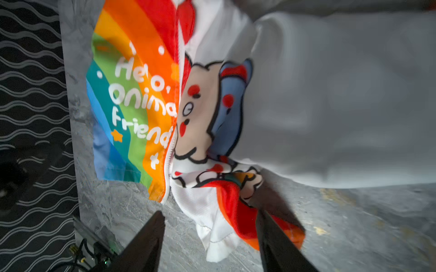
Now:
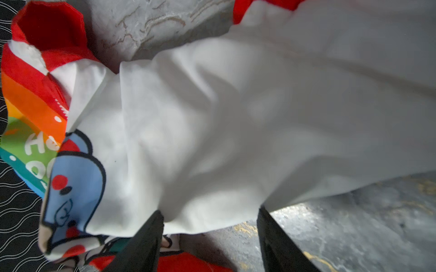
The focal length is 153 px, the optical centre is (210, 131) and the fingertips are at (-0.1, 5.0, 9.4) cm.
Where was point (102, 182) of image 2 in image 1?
[240, 117]
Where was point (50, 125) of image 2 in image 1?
[150, 53]
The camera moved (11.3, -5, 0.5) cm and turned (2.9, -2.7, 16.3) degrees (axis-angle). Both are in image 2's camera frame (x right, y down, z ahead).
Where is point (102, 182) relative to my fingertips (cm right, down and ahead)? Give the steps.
In image 1: (240, 117)
Lens distortion: small
Corrected for the turn = (240, 117) rotated by (-2.9, 2.7, -16.3) degrees = (243, 116)
Disparity in x = 243 − 102 = 141 px
Pixels from centre = 243 − 210 = 33 px
Depth = (focal length × move right − pixels from centre × move ahead) / disparity = (153 × 11.3 − 33 × 0.5) / 141 = (1728.9 − 16.5) / 141 = 1712.4 / 141 = 12.1 cm
Right of the camera ≈ -8.5 cm
Down from the camera ≈ 3.8 cm
From the fingertips = (right, down, depth) − fingertips = (-8.5, 3.8, 12.1) − (-0.1, 5.0, 9.4) = (-8.4, -1.2, 2.7) cm
Is that point where the fingertips would close? no
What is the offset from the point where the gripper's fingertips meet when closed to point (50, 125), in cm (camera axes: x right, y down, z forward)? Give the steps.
In image 1: (150, 53)
Lens distortion: small
Corrected for the turn = (150, 53) rotated by (-2.9, 2.7, -16.3) degrees = (142, 82)
Disparity in x = 142 − 50 = 92 px
Pixels from centre = 142 − 210 = -68 px
Depth = (focal length × move right − pixels from centre × move ahead) / disparity = (153 × 11.3 − (-68) × 0.5) / 92 = (1728.9 − (-34)) / 92 = 1762.9 / 92 = 19.2 cm
Right of the camera = (x − centre x) × depth / focal length = (50 − 210) × 19.2 / 153 = -20.1 cm
Down from the camera = (y − centre y) × depth / focal length = (125 − 131) × 19.2 / 153 = -0.8 cm
From the fingertips = (right, down, depth) − fingertips = (-20.1, -0.8, 19.2) − (-0.1, 5.0, 9.4) = (-20.0, -5.8, 9.8) cm
Is that point where the fingertips would close? no
